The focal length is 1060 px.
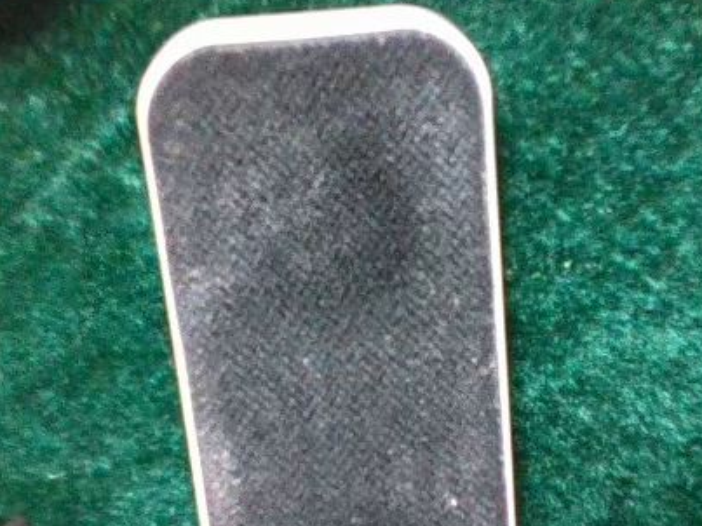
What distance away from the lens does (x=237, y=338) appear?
173 mm

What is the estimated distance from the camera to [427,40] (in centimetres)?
16.4

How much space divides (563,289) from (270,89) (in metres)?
0.08

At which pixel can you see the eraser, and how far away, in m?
(330, 328), 0.173 m

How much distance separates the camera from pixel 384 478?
0.18 m

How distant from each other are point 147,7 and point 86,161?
1.16 inches

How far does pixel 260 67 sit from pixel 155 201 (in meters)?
0.03

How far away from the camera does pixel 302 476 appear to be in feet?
0.59

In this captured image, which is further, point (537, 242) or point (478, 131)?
point (537, 242)

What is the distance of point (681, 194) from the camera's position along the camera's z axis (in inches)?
8.03

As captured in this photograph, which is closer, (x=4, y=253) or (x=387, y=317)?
(x=387, y=317)

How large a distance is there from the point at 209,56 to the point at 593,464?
115 mm

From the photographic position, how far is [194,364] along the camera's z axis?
17.4 centimetres

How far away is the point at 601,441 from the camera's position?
21.5cm

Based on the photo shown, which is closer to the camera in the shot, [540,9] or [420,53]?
[420,53]

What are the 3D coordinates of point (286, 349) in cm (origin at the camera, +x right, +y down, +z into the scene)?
(-1.1, 1.4, 17.3)

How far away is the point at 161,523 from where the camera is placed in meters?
0.21

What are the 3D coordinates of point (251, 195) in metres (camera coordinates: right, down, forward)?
(-0.015, -0.010, 0.167)
